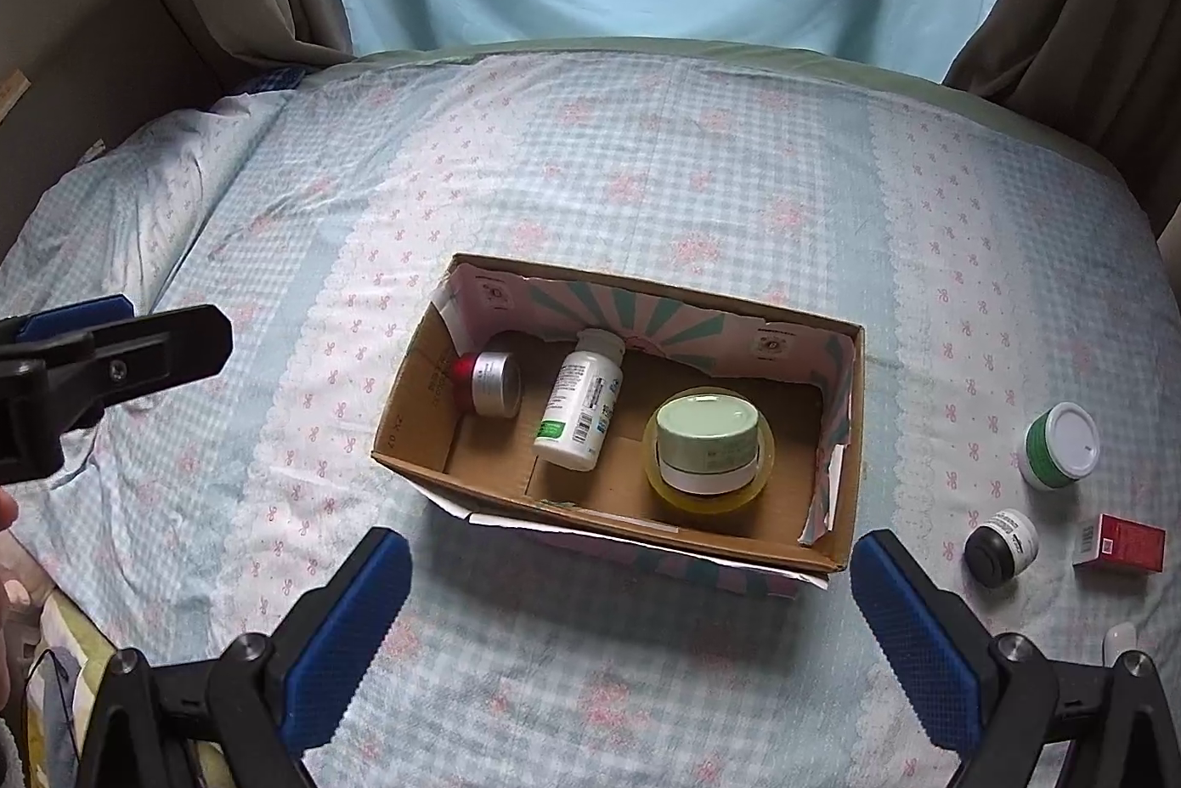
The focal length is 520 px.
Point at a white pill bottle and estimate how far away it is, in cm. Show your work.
Pixel: (576, 416)
Opposite edges: (560, 465), (606, 331)
Span in the image = √((606 - 560)² + (465 - 331)²) = 142 px
Physical span ≈ 11.2 cm
Depth = focal length × physical span / span in the image = 520 × 11.2 / 142 = 41.0 cm
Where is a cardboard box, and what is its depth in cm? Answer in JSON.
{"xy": [482, 471], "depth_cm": 41.3}
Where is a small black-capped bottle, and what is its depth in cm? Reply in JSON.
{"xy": [1001, 547], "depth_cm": 30.4}
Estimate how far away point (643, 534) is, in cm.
29.0
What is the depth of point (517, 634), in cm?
35.6
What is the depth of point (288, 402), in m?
0.457
